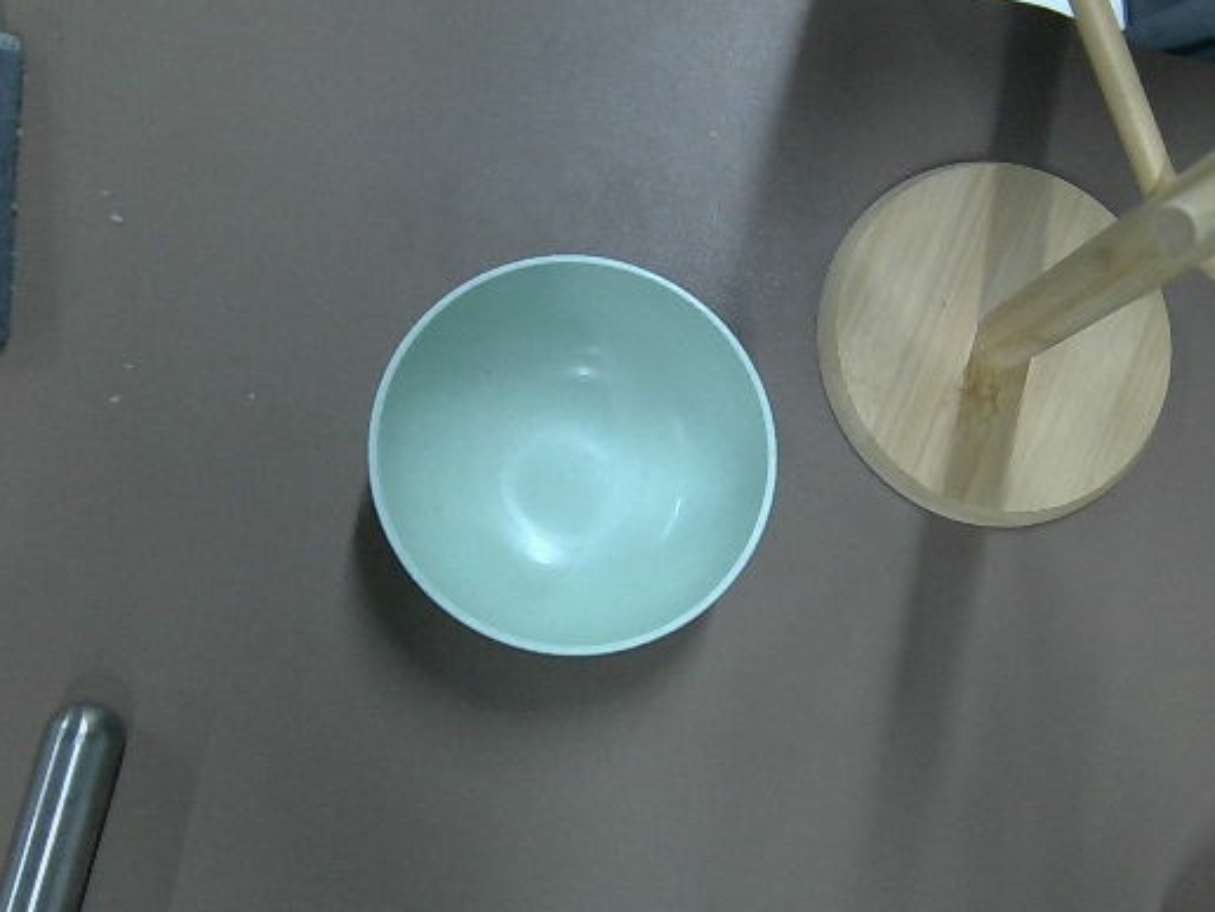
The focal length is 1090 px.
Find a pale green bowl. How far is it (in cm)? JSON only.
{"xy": [573, 451], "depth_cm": 40.9}
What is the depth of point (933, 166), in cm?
45.3
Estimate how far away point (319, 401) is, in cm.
40.3
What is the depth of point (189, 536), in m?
0.39
